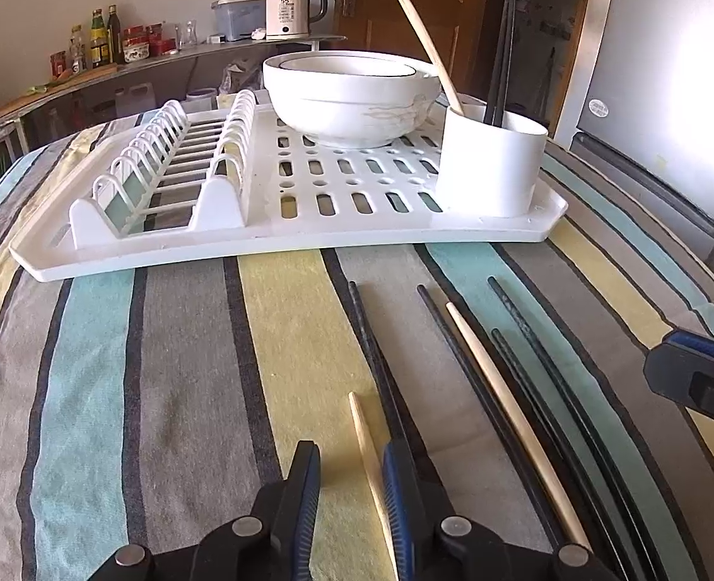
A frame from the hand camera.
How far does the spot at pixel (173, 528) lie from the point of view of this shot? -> Approximately 0.099 m
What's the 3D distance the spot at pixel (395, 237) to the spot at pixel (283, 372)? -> Approximately 0.095 m
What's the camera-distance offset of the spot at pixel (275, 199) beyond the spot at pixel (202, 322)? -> Approximately 0.075 m
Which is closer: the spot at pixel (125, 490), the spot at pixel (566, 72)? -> The spot at pixel (125, 490)
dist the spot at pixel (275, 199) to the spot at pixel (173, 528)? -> Approximately 0.197 m
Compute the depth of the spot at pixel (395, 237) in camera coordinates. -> Approximately 0.205 m
